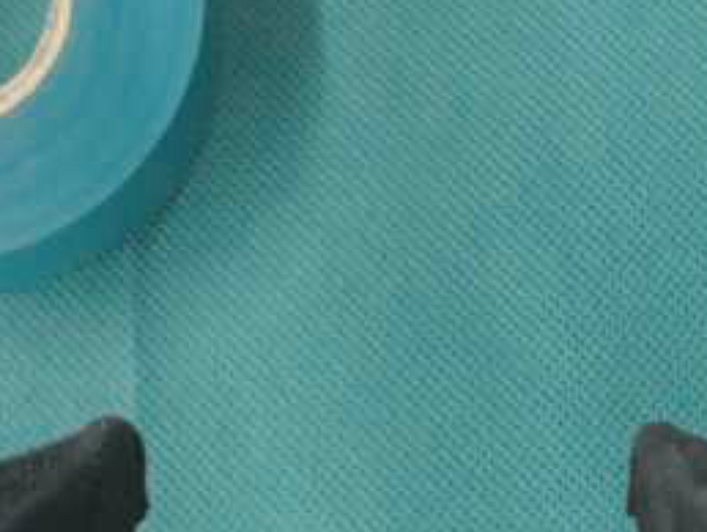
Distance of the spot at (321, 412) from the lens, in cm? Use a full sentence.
Looking through the camera, the spot at (321, 412) is about 24.6 cm away.
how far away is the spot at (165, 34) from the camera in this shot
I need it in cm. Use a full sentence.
Along the camera's viewing axis, the spot at (165, 34) is 23.8 cm out.
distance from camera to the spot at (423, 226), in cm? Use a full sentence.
Relative to the camera, the spot at (423, 226) sits at a depth of 25.0 cm.
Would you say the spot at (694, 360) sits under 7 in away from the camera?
No
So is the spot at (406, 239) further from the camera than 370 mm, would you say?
No
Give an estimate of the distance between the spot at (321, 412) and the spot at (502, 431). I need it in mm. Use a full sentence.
The distance of the spot at (321, 412) from the spot at (502, 431) is about 25 mm.
